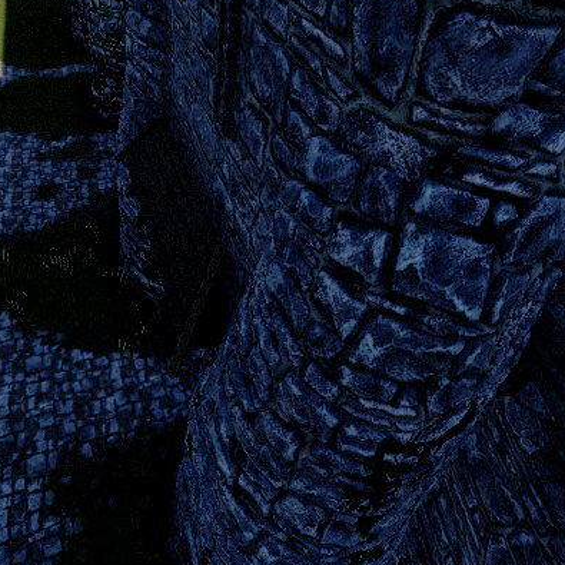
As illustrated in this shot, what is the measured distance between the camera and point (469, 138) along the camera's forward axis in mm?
3019

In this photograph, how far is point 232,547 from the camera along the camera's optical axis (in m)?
7.21

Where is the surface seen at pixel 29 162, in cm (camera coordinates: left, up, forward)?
(1054, 501, 1777)

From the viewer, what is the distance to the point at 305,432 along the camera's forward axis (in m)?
5.13

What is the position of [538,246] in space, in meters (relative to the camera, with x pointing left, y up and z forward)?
(-1.76, 0.27, 3.33)

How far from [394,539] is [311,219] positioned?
18.3ft

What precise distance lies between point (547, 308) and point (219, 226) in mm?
4875

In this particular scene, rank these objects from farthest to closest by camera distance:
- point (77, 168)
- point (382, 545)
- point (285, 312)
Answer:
point (77, 168) → point (382, 545) → point (285, 312)

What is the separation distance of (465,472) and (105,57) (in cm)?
2006

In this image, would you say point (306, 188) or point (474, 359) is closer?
point (474, 359)

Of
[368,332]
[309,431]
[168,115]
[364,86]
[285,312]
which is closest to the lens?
[364,86]

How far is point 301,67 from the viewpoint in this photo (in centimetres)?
410

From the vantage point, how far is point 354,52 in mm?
3338

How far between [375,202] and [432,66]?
40.0 inches

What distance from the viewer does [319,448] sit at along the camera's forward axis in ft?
16.7

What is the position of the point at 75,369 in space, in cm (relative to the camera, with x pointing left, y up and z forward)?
(568, -233, 1238)

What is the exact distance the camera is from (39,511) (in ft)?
33.2

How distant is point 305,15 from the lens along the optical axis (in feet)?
12.6

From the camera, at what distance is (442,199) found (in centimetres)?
319

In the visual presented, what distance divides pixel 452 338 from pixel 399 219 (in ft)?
3.22

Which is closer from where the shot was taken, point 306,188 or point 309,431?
point 306,188

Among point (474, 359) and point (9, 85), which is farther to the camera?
point (9, 85)

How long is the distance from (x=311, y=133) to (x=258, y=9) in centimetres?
171
